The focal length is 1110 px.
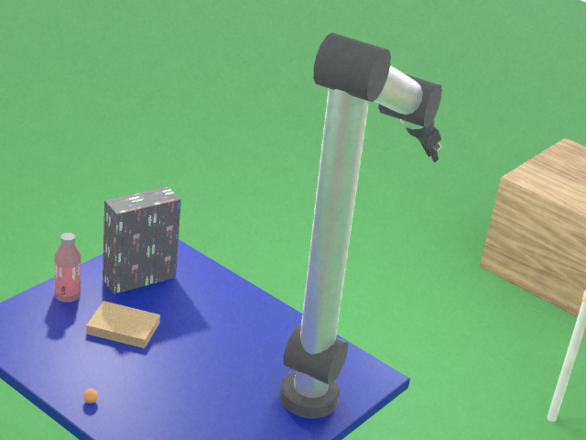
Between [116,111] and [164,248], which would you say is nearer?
[164,248]

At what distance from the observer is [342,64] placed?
1.768 metres

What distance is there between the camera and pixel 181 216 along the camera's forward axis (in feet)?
13.170

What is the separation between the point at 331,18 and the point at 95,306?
3.665 m

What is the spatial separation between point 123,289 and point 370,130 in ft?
8.096

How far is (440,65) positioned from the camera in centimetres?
544.0

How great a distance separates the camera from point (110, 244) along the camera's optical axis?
240.8 cm

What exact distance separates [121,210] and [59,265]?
0.177 meters

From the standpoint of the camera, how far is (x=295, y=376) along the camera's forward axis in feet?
7.193

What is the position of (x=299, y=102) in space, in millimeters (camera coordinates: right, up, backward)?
(30, 521, -4920)

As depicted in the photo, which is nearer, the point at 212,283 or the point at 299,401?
the point at 299,401

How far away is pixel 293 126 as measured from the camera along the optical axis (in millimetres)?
4718

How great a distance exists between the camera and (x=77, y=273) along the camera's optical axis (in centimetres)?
238.5

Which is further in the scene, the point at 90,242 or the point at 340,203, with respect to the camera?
the point at 90,242

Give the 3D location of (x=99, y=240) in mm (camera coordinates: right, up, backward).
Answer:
(-666, -71, -3827)

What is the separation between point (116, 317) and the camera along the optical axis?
7.695 ft

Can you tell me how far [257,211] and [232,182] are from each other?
21.6 centimetres
